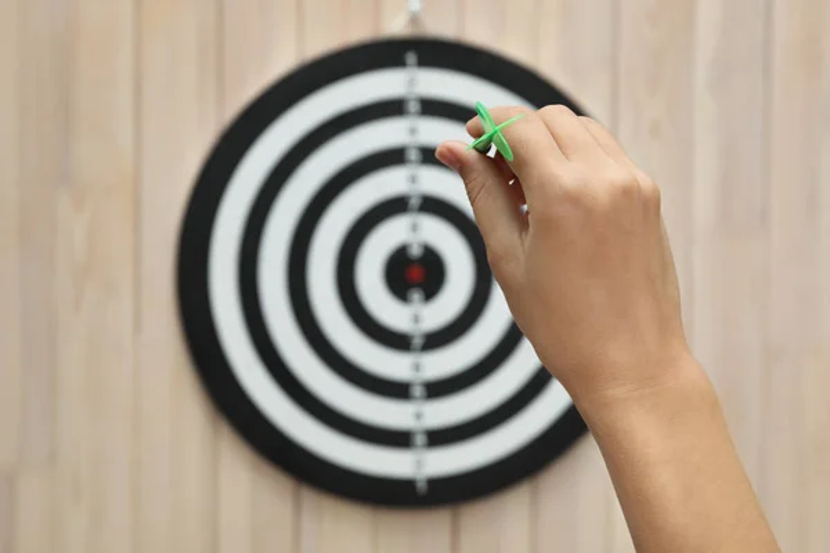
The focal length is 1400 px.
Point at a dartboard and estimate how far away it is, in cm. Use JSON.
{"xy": [365, 284], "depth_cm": 118.5}
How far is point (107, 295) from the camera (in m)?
1.178
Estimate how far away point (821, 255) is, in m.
1.227
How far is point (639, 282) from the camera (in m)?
0.759
